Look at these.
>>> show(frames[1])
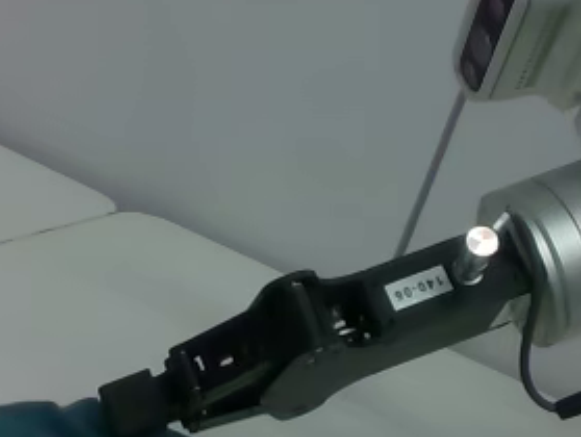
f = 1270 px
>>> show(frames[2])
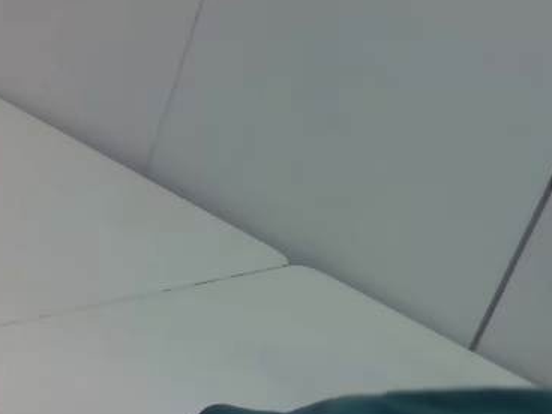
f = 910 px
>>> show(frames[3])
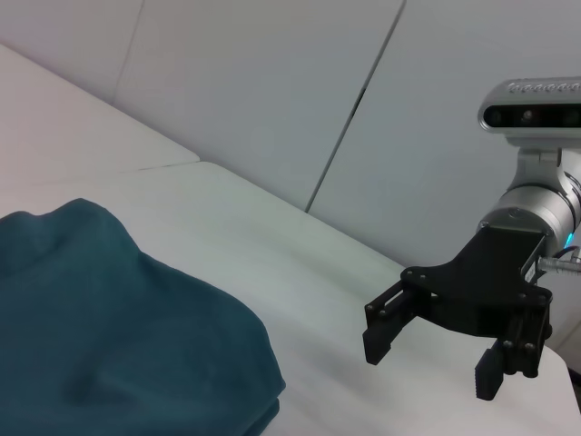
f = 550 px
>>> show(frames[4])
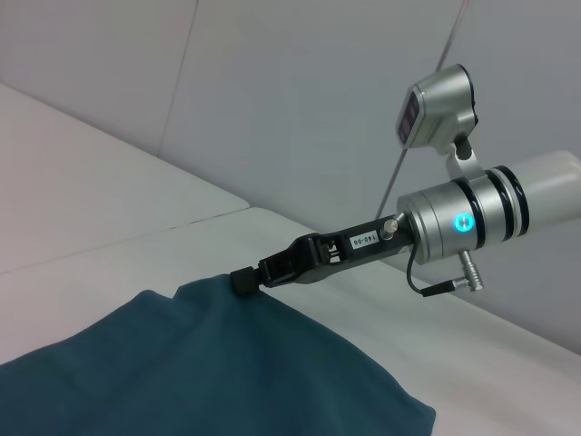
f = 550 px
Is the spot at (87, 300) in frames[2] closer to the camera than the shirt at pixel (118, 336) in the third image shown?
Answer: nope
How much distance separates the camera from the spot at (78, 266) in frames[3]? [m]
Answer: 0.433
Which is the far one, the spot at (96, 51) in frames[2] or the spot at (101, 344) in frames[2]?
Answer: spot at (96, 51) in frames[2]
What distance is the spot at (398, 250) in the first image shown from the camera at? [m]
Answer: 0.834
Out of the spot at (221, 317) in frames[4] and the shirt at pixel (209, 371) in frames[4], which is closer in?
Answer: shirt at pixel (209, 371) in frames[4]
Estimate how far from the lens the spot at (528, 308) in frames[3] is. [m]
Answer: 0.334
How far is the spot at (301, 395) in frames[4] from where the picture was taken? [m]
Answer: 0.407
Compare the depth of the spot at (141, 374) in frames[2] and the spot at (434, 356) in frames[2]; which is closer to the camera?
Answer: spot at (141, 374) in frames[2]
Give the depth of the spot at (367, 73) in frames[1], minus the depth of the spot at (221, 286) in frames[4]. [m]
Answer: 0.307
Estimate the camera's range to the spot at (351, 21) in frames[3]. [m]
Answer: 0.792
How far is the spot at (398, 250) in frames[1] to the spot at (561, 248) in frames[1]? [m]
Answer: 0.379
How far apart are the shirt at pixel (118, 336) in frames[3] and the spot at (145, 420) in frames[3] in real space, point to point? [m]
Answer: 0.076
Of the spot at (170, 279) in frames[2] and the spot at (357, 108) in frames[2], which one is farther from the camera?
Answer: spot at (357, 108) in frames[2]
